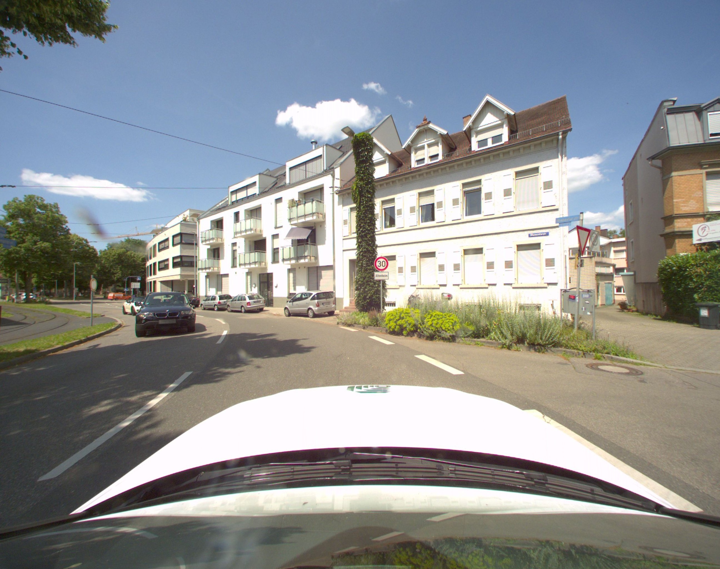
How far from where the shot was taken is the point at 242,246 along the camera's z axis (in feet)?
87.7

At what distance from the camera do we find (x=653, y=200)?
15368mm

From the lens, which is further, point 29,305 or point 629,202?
point 29,305

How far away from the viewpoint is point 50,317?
21148mm

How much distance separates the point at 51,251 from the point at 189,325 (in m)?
56.2

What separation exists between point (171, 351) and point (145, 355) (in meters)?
0.53

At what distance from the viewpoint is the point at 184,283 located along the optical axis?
41.0 metres

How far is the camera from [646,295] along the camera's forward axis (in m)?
17.4

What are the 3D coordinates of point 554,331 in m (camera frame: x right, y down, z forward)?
(4.61, 1.16, 6.55)

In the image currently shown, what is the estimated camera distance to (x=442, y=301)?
31.9 ft

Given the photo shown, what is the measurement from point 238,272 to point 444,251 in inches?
825

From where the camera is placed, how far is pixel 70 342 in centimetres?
842

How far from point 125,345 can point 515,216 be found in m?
16.3

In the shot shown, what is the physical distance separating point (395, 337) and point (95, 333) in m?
11.6

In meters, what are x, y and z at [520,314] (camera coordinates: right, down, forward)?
(4.78, 0.96, 8.31)

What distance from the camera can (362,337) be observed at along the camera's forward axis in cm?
873

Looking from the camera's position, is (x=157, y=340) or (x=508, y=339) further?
(x=157, y=340)

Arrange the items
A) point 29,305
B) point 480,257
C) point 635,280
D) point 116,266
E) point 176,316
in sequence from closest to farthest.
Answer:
point 176,316 < point 480,257 < point 635,280 < point 29,305 < point 116,266

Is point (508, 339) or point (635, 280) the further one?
point (635, 280)

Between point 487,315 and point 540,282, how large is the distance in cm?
659

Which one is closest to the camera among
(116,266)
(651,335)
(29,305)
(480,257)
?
(651,335)

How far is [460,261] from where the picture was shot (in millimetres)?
14702

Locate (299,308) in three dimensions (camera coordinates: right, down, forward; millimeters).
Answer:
(-4025, 1557, 16531)
